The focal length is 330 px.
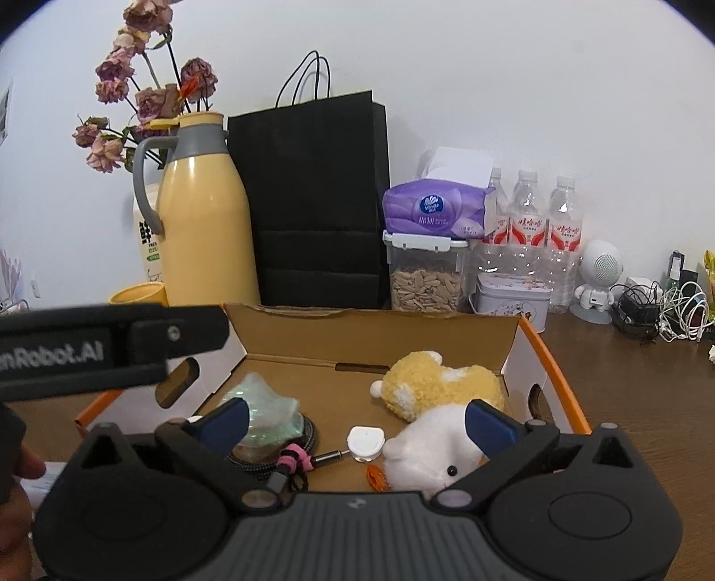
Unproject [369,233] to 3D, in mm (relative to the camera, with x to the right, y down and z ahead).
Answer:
(16, -123, 452)

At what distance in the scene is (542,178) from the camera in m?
0.452

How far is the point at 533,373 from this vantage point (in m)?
0.251

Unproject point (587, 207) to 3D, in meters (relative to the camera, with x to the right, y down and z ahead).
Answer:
(0.395, -0.198, 0.447)

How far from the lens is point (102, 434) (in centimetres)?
6.7

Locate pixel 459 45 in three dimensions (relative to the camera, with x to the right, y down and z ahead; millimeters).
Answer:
(168, -462, 390)

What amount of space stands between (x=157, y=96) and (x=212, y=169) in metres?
0.179

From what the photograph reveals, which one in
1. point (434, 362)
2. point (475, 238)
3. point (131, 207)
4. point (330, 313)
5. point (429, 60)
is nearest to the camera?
point (434, 362)

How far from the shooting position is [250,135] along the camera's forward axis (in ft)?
1.466

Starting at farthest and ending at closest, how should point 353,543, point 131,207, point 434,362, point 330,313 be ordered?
1. point 131,207
2. point 330,313
3. point 434,362
4. point 353,543

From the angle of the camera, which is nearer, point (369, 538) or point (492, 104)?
point (369, 538)

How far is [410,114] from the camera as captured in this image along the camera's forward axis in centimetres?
46.7

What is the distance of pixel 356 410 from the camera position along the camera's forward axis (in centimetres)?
29.7

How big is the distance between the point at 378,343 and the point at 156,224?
309 mm

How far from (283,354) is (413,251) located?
0.212 m

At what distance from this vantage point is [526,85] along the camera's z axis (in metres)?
0.392

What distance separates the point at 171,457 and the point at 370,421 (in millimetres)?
226

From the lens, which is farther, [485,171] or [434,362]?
[485,171]

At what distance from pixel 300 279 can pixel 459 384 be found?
1.121 feet

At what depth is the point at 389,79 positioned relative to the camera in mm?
449

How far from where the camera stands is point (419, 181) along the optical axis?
0.418 meters

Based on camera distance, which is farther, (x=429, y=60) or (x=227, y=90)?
(x=227, y=90)

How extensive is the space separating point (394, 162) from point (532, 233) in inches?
9.93
